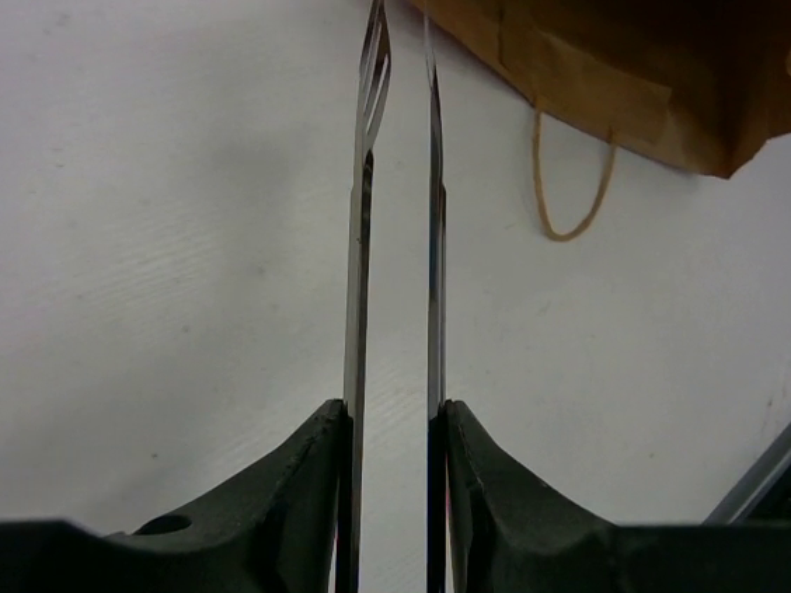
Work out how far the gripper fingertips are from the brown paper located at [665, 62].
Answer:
Approximately 39.3 centimeters
